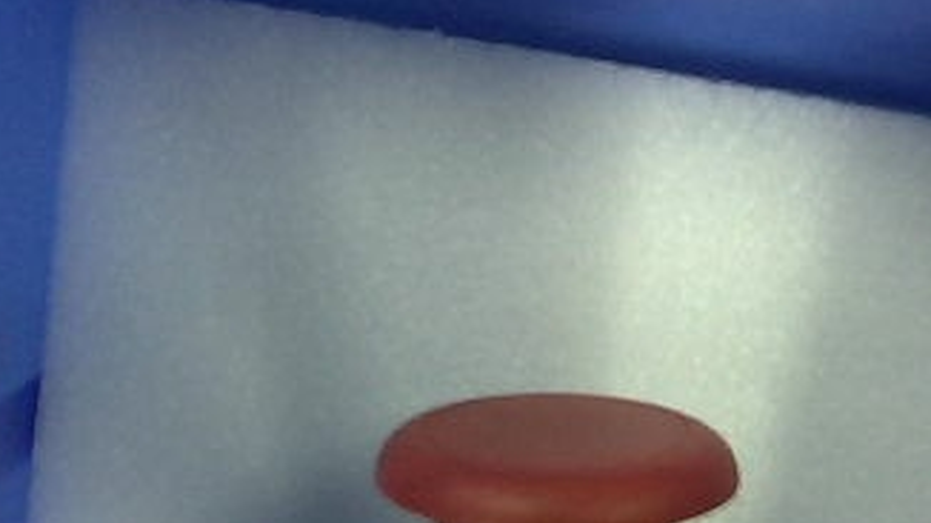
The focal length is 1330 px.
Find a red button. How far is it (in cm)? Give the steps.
Pixel: (535, 481)
Opposite edges: (381, 485), (735, 485)
Apparent size = 735 − 381 = 354 px
True size ≈ 3.9 cm
Distance from the camera = focal length × true size / apparent size = 1330 × 3.9 / 354 = 14.7 cm
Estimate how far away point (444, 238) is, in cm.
16.7
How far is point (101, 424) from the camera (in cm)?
17.4
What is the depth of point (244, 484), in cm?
17.5
